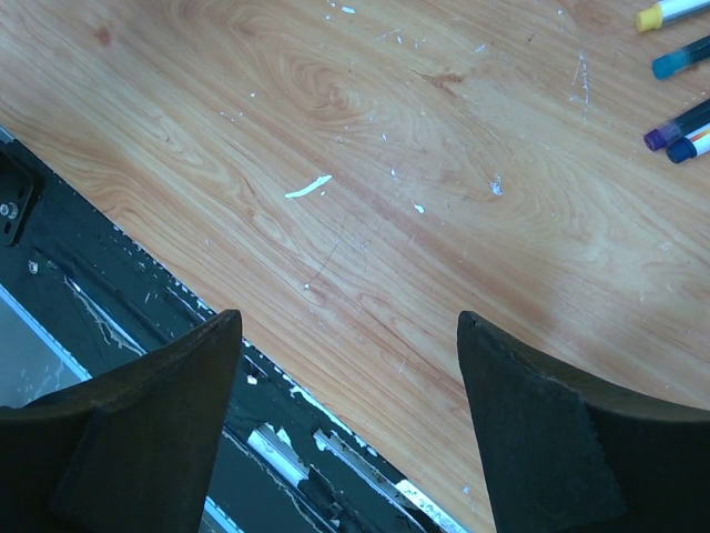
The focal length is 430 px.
Relative to the blue cap located at (667, 66), is the gripper on the right? Answer yes or no.

No.

In this image, should the gripper shift left or right to narrow the gap between itself and the yellow cap located at (649, 19)?

right

Moving the gripper 7 centimetres ahead, are its fingertips carried past the blue cap located at (667, 66)? Answer yes or no.

No.

